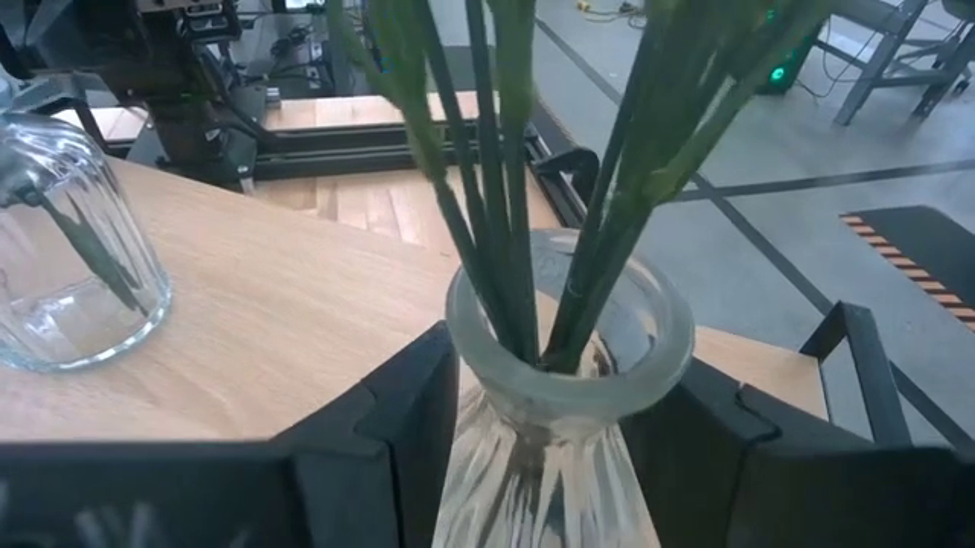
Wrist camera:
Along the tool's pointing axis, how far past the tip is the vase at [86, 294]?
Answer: Around 72 millimetres forward.
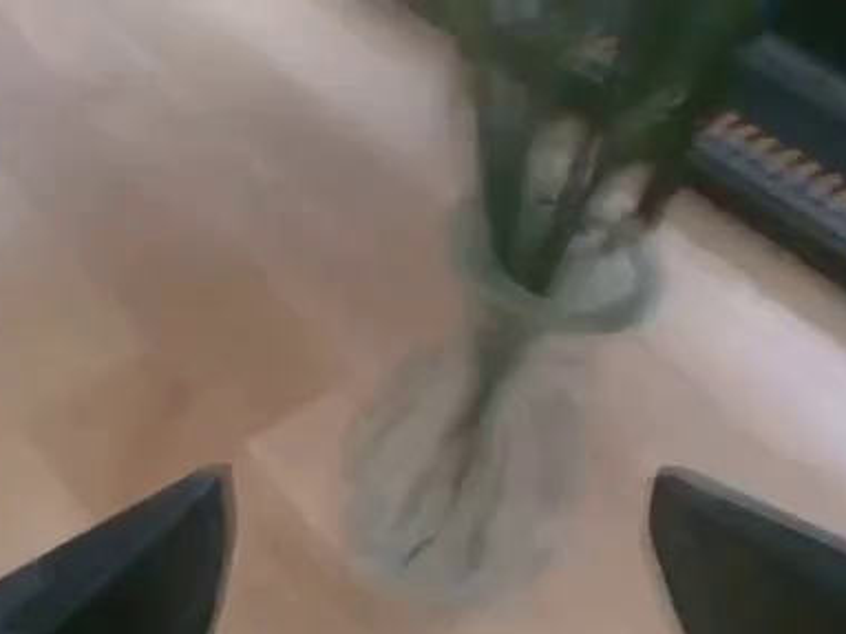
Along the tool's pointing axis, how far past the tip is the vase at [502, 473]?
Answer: Around 115 millimetres forward.
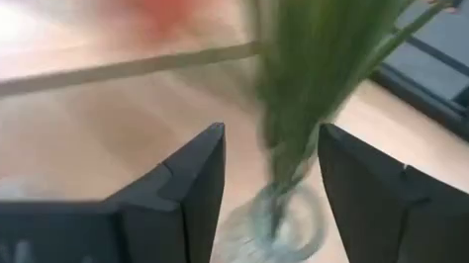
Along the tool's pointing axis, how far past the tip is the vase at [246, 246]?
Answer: Around 96 millimetres forward.
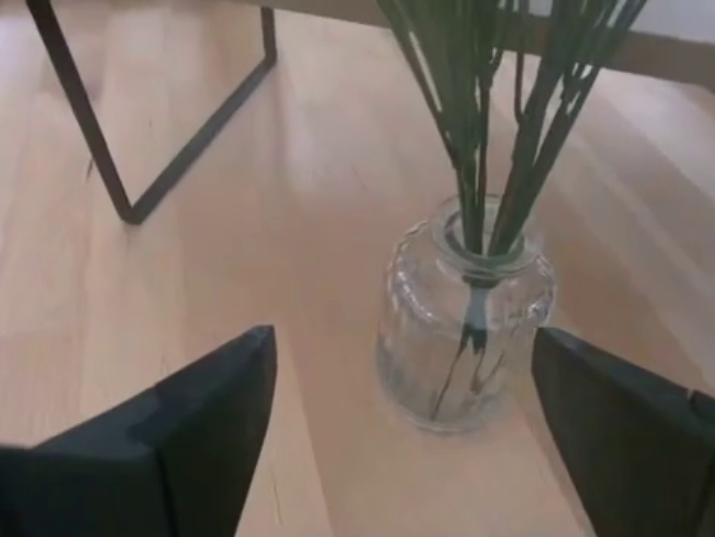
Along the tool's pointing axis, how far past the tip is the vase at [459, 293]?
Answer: Around 48 millimetres forward.
